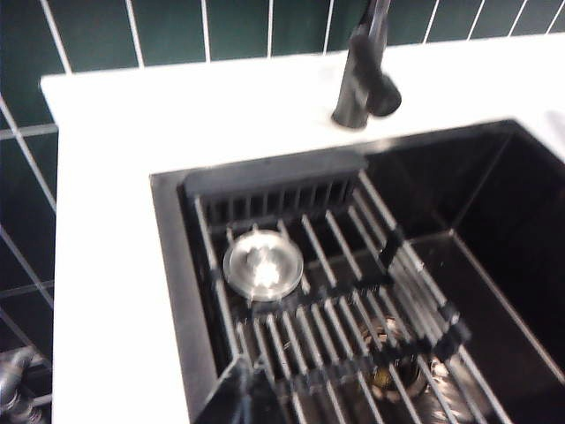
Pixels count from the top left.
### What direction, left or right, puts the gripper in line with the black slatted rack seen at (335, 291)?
right

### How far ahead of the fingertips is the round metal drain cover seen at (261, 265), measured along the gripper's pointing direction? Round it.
around 11 inches

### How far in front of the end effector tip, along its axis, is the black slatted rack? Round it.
around 11 inches

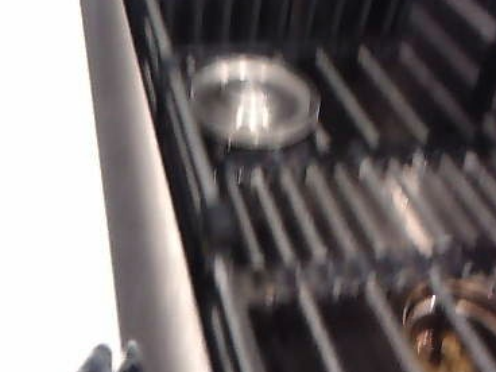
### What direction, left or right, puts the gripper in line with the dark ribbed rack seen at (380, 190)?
right

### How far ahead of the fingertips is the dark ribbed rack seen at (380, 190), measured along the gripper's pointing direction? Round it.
around 8 inches

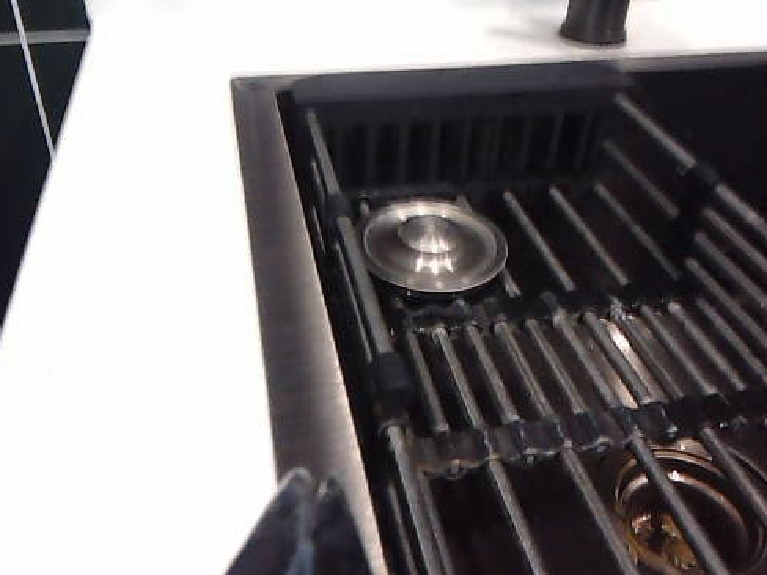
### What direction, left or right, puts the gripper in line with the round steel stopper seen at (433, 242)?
right

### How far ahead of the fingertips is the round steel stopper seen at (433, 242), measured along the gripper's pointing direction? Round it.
around 11 inches

